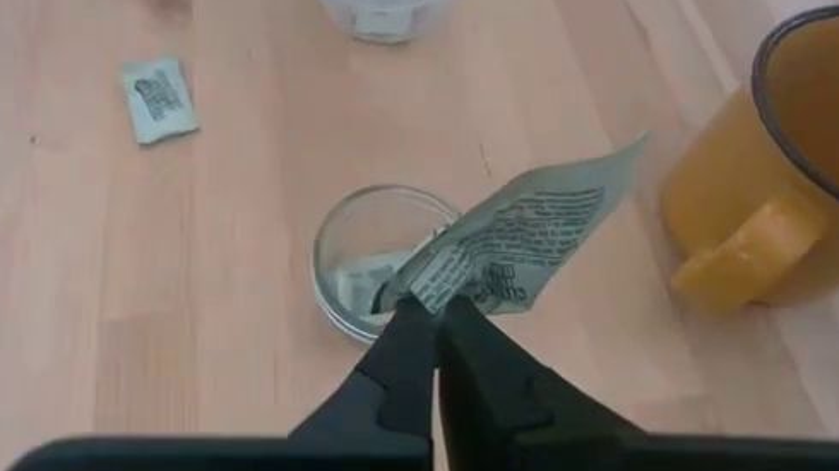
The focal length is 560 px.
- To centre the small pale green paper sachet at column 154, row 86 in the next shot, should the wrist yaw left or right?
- left
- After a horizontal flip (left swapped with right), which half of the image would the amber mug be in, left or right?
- left
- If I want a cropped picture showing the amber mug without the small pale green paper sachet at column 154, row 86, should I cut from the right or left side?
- left
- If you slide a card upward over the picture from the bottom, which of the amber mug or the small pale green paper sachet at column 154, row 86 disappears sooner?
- the amber mug
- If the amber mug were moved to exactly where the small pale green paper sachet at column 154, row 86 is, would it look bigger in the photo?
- no
